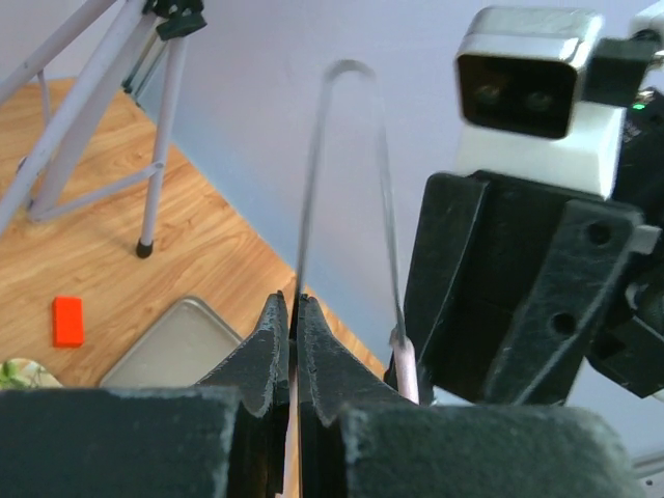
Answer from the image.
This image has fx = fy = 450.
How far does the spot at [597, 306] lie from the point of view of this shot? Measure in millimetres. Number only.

153

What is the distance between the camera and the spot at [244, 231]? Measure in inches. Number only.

27.9

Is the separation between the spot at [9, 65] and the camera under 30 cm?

No.

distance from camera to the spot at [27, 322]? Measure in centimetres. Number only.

40.1

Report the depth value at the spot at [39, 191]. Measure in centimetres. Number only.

42.1

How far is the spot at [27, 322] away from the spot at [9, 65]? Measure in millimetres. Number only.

339

